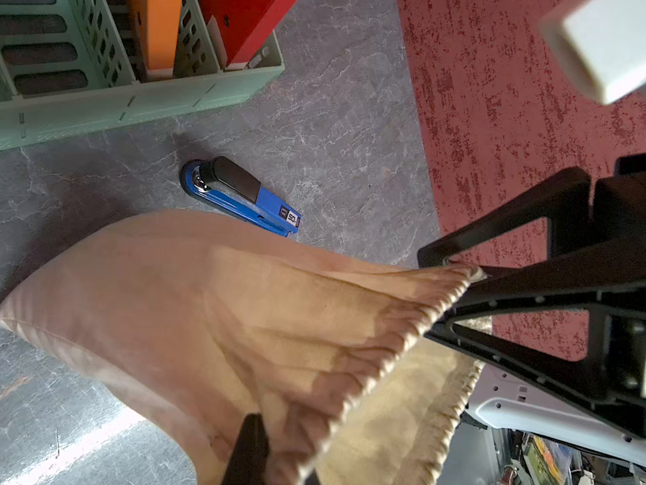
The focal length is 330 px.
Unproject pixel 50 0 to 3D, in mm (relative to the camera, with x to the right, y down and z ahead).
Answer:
(-250, -209, 266)

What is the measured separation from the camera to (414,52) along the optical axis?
735mm

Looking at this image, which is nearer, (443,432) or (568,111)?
(443,432)

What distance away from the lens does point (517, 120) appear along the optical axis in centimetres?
65.5

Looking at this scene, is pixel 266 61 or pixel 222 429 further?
pixel 266 61

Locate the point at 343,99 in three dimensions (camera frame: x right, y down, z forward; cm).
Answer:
(2.9, -21.6, 54.7)

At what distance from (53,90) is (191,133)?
134 mm

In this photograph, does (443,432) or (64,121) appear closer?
(443,432)

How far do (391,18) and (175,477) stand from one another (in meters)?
0.759

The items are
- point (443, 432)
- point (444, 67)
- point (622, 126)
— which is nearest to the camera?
point (443, 432)

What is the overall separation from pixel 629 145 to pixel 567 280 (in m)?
0.596

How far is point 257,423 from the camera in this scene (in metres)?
0.082

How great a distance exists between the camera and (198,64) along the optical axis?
30.8 centimetres

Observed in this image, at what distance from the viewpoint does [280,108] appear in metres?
0.454

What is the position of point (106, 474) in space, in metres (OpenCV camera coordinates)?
(-0.206, 0.207, 0.286)

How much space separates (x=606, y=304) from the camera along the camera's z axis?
0.401 ft

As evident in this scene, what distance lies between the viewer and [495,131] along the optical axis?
682 millimetres

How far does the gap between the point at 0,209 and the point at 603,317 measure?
381 mm

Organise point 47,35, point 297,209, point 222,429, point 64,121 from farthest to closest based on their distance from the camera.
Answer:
point 297,209 > point 47,35 > point 64,121 > point 222,429

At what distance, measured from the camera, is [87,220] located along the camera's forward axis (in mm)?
282

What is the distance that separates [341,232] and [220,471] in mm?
451

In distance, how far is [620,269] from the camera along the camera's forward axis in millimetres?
125

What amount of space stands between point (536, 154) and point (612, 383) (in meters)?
0.615
